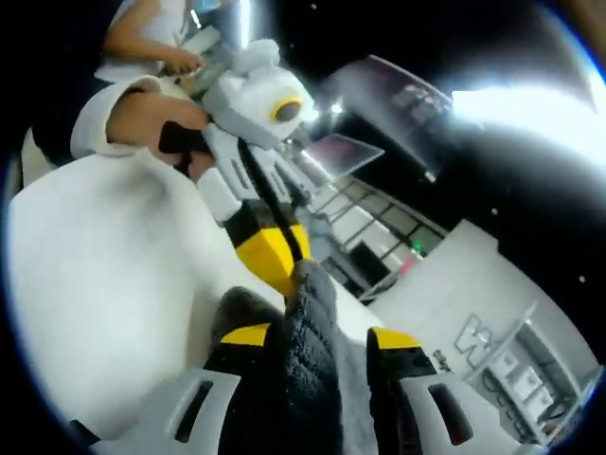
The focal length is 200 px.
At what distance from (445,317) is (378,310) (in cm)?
107.8

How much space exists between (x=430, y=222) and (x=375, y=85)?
12.037 feet

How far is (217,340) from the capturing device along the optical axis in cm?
12.6

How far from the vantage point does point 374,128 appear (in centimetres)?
59.0

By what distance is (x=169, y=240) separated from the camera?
155 millimetres

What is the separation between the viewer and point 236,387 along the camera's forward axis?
5.7cm

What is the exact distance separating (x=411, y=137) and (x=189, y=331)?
0.697 metres

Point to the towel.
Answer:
(308, 322)

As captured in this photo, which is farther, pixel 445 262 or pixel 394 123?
pixel 445 262

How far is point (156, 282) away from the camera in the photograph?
0.111 meters

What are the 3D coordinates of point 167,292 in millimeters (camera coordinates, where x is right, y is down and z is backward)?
(-112, 43, -115)

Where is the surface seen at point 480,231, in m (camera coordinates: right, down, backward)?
(2.648, -0.049, -2.397)

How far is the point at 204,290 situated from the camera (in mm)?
159

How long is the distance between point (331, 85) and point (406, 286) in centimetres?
289.6

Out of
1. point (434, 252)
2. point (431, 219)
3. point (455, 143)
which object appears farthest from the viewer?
point (431, 219)

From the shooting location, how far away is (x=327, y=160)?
24.62 inches

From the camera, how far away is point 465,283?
7.229 feet

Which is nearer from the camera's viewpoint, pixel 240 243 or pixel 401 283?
pixel 240 243
